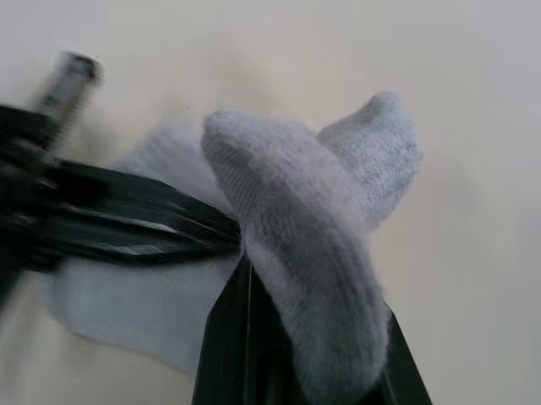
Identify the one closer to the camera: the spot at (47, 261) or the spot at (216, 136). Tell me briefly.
The closer one is the spot at (216, 136).
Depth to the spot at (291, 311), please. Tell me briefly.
0.060 m.
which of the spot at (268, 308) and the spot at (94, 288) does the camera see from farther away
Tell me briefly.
The spot at (94, 288) lies farther out.
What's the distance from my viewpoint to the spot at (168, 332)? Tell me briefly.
It's roughly 0.116 m from the lens.
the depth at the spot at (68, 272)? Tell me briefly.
The spot at (68, 272) sits about 0.121 m away.
